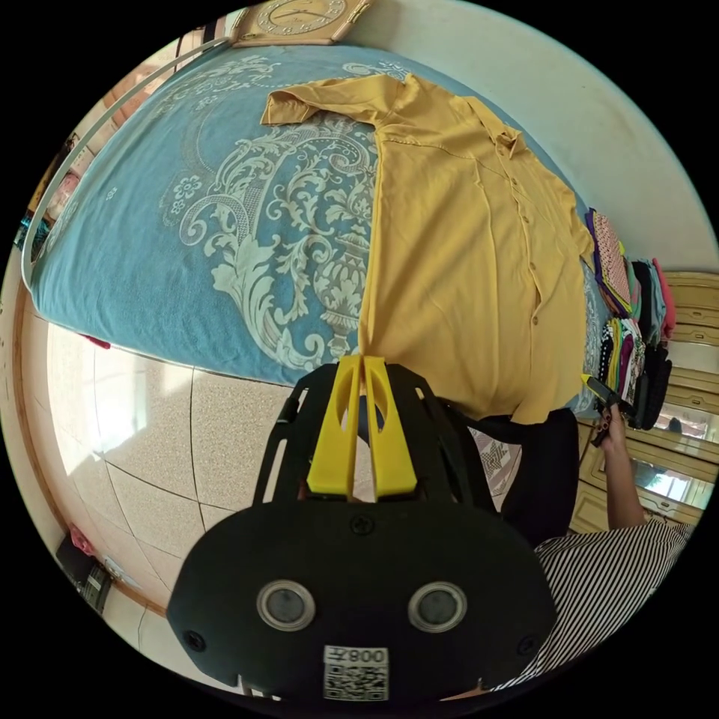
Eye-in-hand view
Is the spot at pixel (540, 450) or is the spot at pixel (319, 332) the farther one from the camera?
That's the spot at pixel (540, 450).
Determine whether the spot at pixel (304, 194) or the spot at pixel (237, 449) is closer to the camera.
The closer one is the spot at pixel (304, 194).
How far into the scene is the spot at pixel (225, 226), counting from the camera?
19.1 cm.
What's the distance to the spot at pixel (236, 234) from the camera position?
Roughly 19.6 cm from the viewpoint.
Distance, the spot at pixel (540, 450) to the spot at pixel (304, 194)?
That's roughly 77.8 cm.
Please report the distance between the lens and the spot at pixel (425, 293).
Estimated at 26.0 cm.
